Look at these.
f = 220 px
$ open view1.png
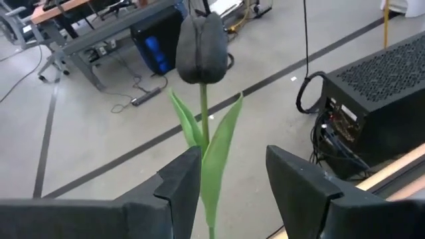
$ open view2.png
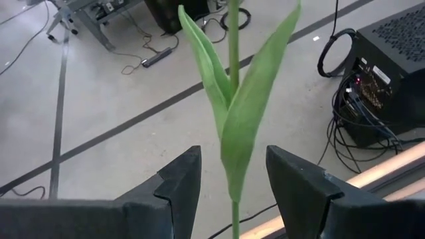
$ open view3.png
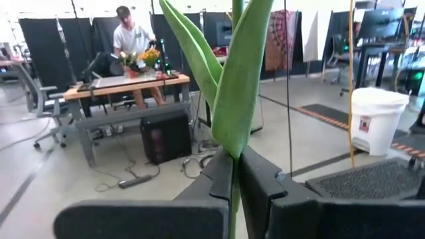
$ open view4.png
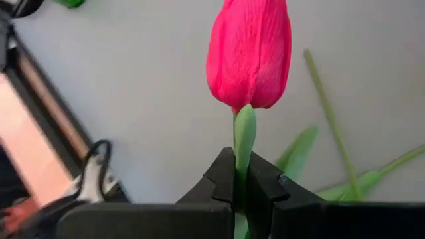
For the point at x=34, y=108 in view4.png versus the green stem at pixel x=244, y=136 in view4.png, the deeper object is the point at x=34, y=108 in view4.png.
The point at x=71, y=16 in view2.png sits 294 cm from the camera.
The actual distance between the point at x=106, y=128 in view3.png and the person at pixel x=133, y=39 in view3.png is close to 115 cm.
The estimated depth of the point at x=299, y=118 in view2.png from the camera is 127 cm.
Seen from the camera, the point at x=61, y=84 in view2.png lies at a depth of 222 cm.
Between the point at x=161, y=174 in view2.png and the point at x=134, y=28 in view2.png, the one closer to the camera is the point at x=161, y=174 in view2.png.
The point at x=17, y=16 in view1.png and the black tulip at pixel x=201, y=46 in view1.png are 353 cm apart.
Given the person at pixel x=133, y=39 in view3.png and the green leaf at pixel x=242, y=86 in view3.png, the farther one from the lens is the person.
